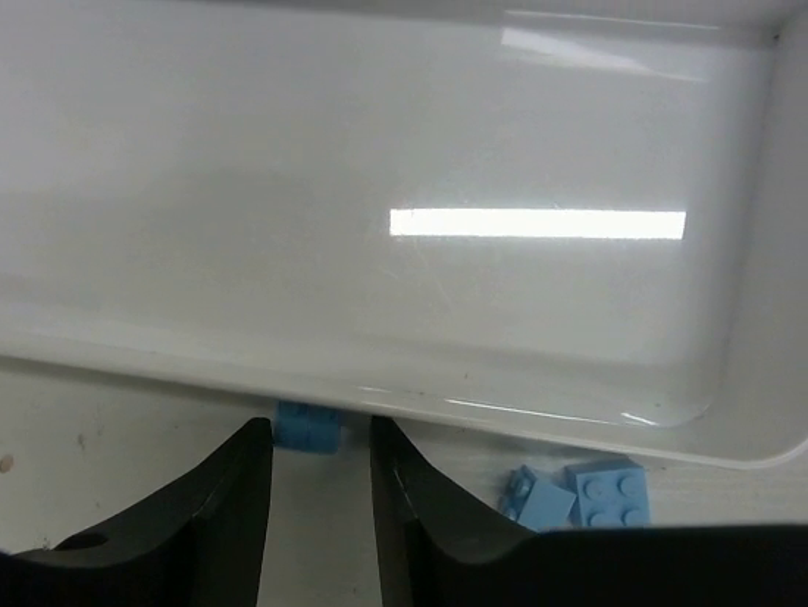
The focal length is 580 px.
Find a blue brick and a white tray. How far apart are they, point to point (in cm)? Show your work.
Blue brick: pixel (610, 488), depth ≈ 13.7 cm
White tray: pixel (489, 225), depth ≈ 14.6 cm
Difference in the image plane ≈ 7.0 cm
Depth difference = 14.6 - 13.7 = 0.9 cm
Distance = sqrt(difference in the image plane^2 + depth difference^2) = sqrt(7.0^2 + 0.9^2) = 7.1 cm
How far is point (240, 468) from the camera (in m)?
0.108
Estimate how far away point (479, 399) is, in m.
0.147
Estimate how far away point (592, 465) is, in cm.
14.4
